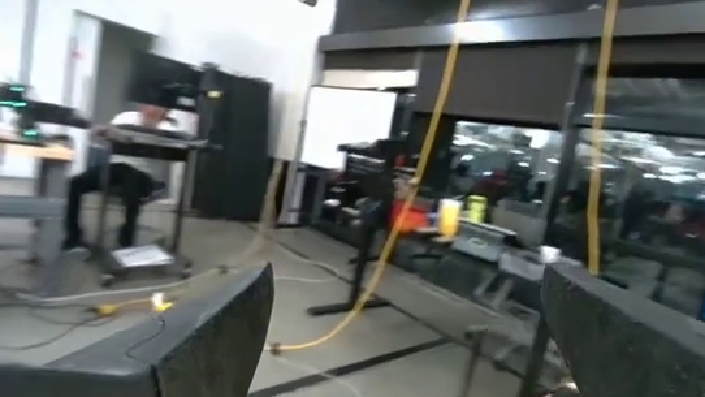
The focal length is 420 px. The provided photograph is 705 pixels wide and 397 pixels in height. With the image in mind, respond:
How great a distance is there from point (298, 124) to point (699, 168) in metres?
3.798

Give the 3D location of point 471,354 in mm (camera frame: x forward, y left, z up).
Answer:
(2632, -758, -994)

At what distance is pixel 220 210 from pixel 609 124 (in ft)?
12.424

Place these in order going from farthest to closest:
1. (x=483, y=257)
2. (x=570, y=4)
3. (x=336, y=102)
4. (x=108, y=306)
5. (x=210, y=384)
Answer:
(x=336, y=102)
(x=570, y=4)
(x=108, y=306)
(x=483, y=257)
(x=210, y=384)

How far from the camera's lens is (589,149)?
2.997 meters

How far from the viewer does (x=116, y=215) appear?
315.0cm

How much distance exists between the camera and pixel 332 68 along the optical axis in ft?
15.284

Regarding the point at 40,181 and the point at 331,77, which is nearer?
the point at 40,181

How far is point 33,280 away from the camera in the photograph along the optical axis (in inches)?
97.54

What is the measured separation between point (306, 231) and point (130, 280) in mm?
2635

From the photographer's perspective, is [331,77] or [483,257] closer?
[483,257]

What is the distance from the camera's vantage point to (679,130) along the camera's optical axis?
2.716m

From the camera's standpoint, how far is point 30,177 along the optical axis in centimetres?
279.8

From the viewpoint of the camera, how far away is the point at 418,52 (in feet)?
12.714

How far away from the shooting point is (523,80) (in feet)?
10.528

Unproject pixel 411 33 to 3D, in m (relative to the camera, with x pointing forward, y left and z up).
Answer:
(3.909, -0.552, 1.533)

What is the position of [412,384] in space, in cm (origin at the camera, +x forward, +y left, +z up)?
(221.5, -32.4, -99.3)

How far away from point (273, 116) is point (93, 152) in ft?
7.364

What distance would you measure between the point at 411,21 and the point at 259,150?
215.7 cm

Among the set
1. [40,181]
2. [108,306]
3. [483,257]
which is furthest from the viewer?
[40,181]

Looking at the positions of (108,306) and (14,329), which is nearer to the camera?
(14,329)

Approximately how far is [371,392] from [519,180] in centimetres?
212.3

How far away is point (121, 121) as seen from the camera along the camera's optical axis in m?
2.958
